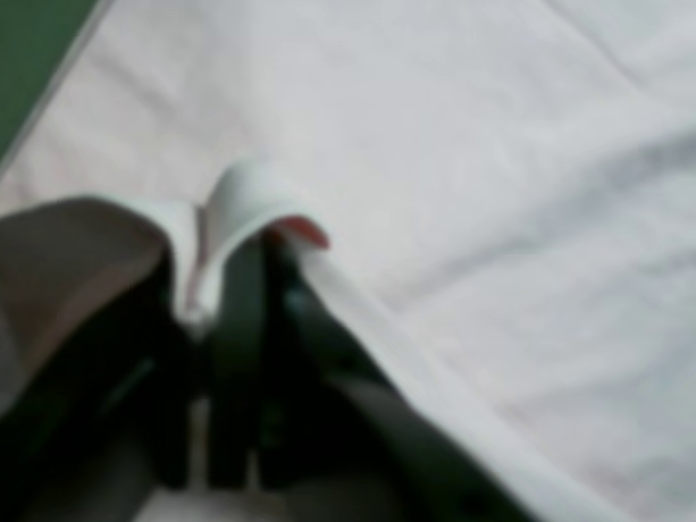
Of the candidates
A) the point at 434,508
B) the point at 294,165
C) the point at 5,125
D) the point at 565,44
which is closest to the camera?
the point at 434,508

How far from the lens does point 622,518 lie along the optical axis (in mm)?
268

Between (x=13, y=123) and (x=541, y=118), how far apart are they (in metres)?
0.180

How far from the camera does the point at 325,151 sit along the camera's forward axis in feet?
0.648

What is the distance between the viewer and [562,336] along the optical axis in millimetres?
249

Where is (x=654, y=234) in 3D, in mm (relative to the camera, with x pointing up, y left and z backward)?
(9, -118, -277)

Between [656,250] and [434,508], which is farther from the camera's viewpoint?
[656,250]

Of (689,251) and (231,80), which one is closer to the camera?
(231,80)

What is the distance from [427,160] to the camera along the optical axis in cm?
21.8

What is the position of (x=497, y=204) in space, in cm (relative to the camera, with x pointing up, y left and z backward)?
(1.9, -5.0, -23.3)

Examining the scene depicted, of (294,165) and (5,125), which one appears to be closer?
(5,125)

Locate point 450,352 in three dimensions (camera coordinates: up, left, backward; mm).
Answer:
(-32, -33, -221)

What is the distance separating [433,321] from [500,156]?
63mm

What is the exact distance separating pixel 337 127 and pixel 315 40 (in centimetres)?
2.7

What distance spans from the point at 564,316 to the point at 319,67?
0.427ft

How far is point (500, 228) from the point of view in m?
0.233

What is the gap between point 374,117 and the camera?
0.679 ft

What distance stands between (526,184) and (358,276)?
7.7 cm

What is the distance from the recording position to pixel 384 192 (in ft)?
0.683

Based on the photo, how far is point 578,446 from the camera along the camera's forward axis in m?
0.255

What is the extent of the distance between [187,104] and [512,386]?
15.0 cm

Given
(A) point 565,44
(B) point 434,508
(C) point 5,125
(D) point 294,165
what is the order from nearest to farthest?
(B) point 434,508 → (C) point 5,125 → (D) point 294,165 → (A) point 565,44

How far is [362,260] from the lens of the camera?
20.3 cm
